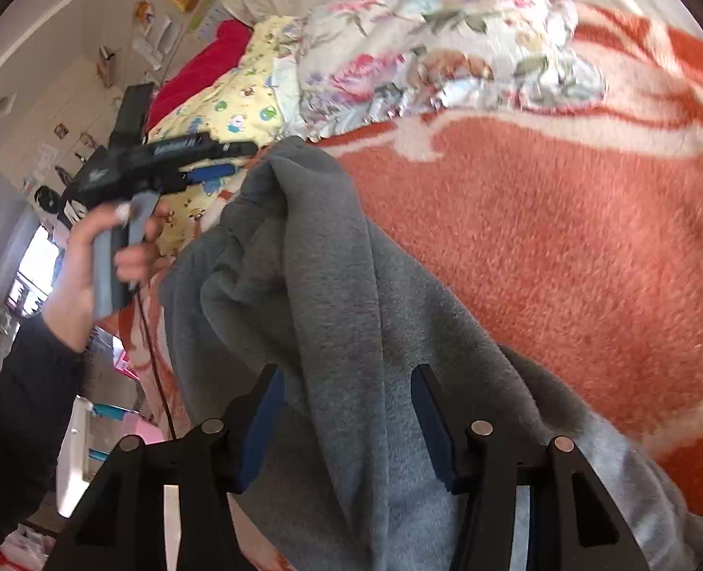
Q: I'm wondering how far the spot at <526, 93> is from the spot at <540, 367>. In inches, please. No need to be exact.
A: 10
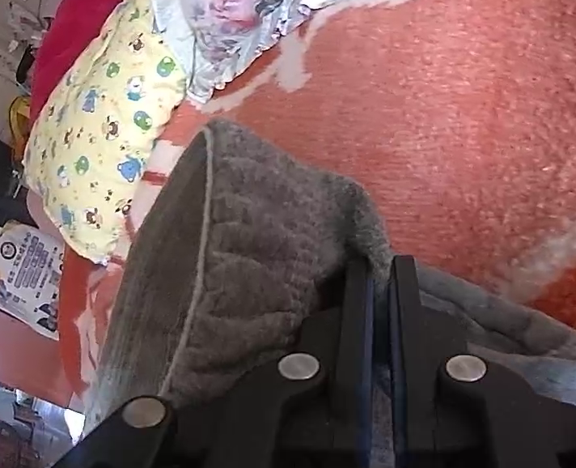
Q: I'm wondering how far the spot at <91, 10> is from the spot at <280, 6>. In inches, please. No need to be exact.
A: 19
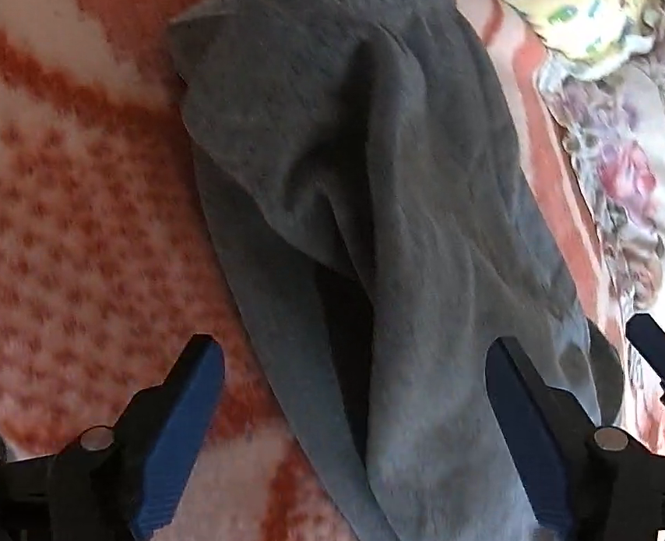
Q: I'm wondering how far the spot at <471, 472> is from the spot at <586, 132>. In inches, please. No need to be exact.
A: 15
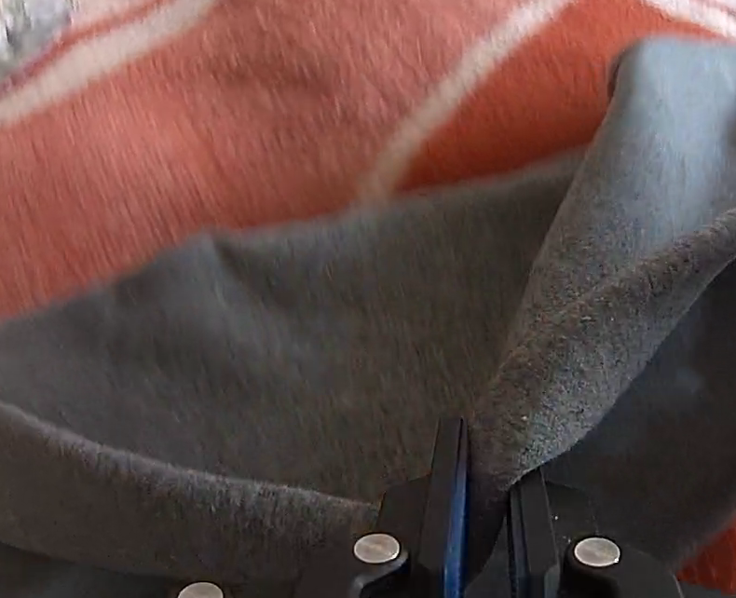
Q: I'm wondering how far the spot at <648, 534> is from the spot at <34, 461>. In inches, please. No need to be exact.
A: 8
